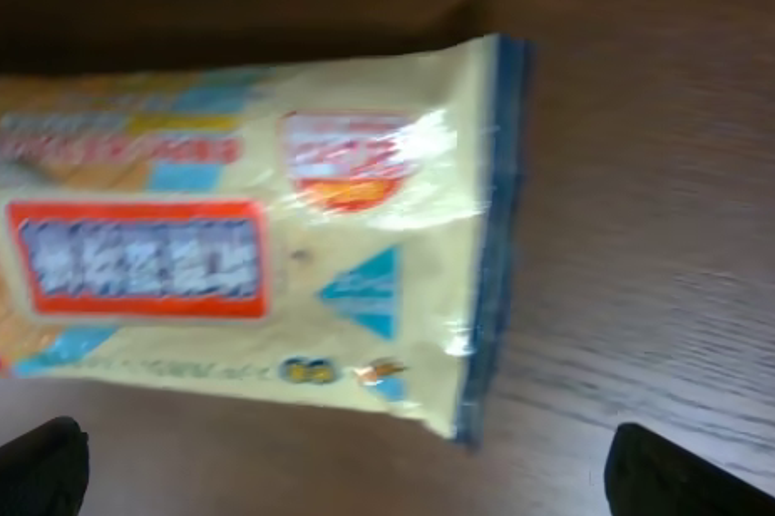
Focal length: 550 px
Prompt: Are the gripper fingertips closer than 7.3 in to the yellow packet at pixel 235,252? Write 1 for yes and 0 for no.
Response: 1

